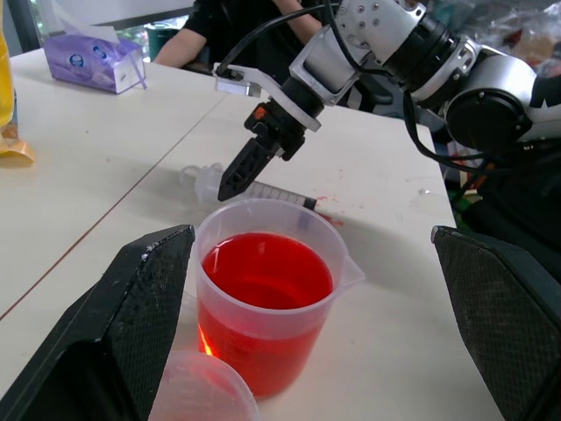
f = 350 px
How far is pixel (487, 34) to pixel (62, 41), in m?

I get 1.339m.

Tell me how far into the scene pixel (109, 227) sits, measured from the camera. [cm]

The camera is 31.8cm from pixel (109, 227).

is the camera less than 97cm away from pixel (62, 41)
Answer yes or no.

yes

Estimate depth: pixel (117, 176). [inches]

That's 14.8in.

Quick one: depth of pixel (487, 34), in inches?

Close to 47.9in.

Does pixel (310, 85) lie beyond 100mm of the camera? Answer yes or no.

yes

